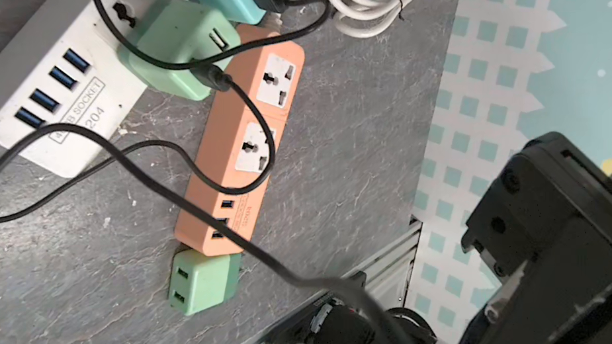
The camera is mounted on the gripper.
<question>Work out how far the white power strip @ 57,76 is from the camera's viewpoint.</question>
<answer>Its depth is about 20.3 centimetres.</answer>
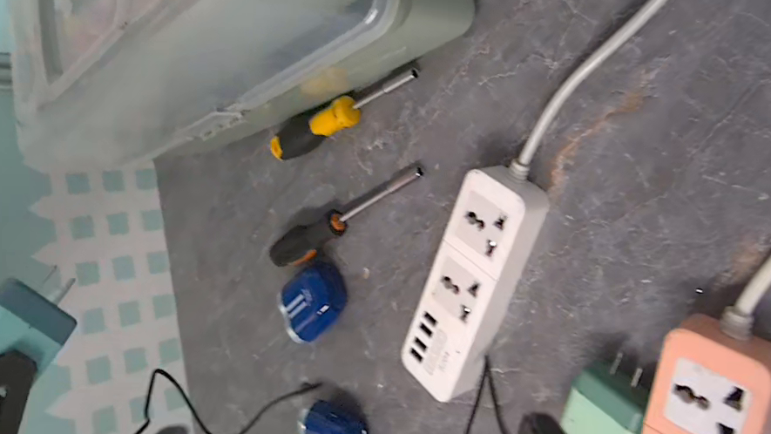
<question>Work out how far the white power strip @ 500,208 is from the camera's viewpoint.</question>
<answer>Its depth is about 38.6 centimetres.</answer>
